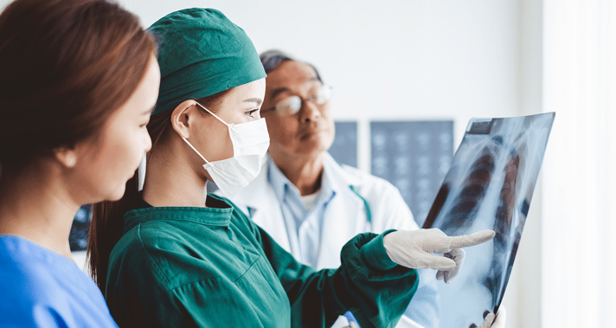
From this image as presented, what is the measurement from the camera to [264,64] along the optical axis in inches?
58.5

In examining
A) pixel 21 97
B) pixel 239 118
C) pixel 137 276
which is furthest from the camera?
pixel 239 118

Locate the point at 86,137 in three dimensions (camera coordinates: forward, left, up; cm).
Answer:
(50, 26, 3)

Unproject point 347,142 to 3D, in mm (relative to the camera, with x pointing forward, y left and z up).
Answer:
(2205, -199, 109)

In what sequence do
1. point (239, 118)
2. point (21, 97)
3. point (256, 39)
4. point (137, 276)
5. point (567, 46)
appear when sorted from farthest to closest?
point (256, 39) > point (567, 46) > point (239, 118) > point (137, 276) > point (21, 97)

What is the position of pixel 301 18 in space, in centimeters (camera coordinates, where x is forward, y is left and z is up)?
(212, 3, 71)

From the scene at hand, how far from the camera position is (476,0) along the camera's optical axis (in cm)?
218

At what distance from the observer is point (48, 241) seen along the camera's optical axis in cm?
52

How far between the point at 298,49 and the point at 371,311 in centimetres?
151

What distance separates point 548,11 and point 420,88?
630 millimetres

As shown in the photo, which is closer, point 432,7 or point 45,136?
point 45,136

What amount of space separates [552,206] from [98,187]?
72.4 inches

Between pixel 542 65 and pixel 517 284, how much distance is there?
1050 mm

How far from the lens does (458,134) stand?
225cm

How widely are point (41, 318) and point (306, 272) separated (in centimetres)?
65

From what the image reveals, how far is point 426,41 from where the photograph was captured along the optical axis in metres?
2.19

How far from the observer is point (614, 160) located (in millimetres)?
1439

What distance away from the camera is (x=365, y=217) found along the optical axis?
156cm

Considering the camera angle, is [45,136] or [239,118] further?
[239,118]

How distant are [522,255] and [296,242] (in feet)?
4.06

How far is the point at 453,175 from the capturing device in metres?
0.98

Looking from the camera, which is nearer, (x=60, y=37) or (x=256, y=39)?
(x=60, y=37)

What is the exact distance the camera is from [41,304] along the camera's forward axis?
1.48 feet
